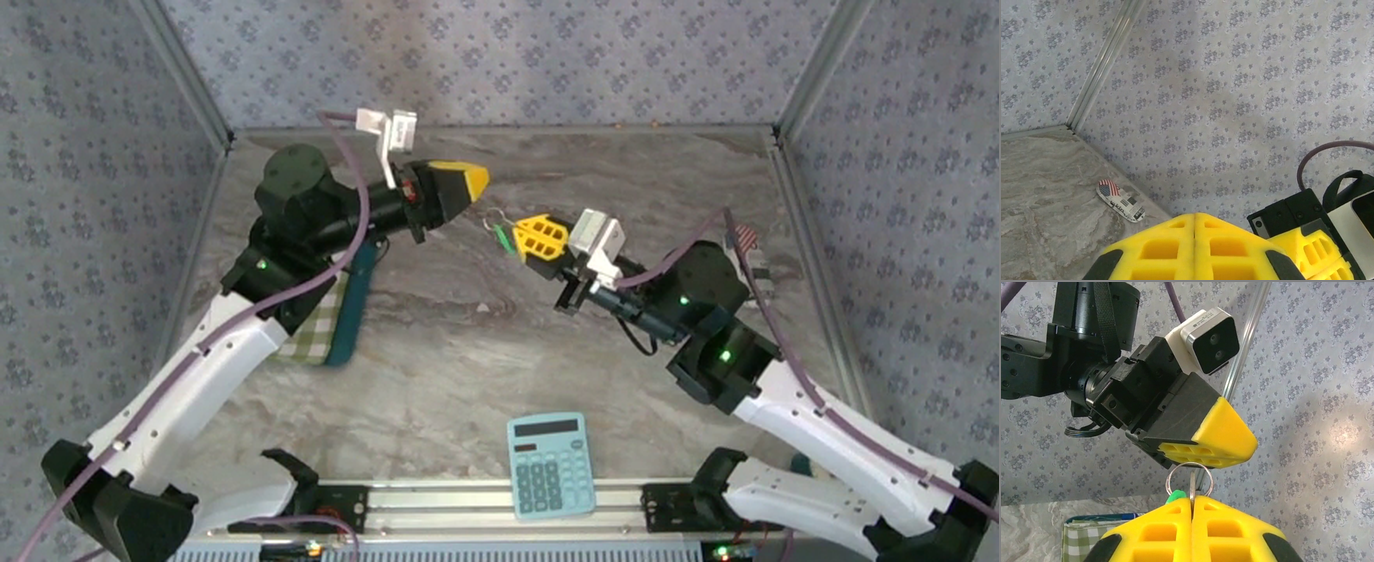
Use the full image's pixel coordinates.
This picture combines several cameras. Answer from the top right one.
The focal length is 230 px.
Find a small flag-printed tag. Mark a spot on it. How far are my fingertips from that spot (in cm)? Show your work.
Where the fingertips would meet: at (1193, 226), depth ≈ 9.3 cm
Small flag-printed tag: at (1120, 200), depth ≈ 64.7 cm
Ahead = object depth − fingertip depth = 64.7 − 9.3 = 55.4 cm
Right of the fingertips ≈ -19.9 cm
Down from the fingertips ≈ 13.5 cm
Distance = √(ahead² + right² + down²) = √(55.4² + (-19.9)² + 13.5²) = 60.4 cm
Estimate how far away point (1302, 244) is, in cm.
13.4
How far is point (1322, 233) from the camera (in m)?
0.155
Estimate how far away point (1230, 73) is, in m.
0.694
